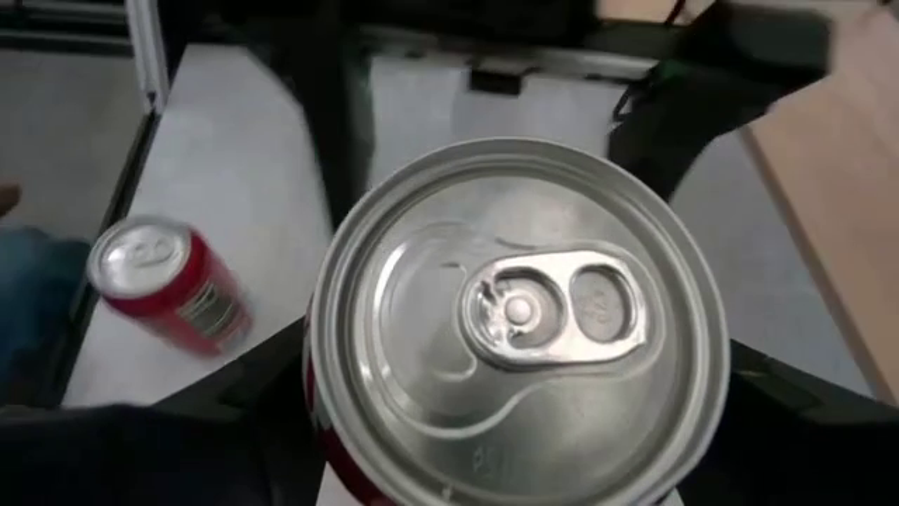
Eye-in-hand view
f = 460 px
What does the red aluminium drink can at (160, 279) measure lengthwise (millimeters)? 120 mm
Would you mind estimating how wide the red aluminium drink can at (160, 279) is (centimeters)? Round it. 6 cm
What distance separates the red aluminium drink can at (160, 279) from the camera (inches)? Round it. 10 in
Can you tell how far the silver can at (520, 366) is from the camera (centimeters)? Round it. 6 cm
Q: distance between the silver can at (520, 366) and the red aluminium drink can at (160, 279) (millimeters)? 271 mm
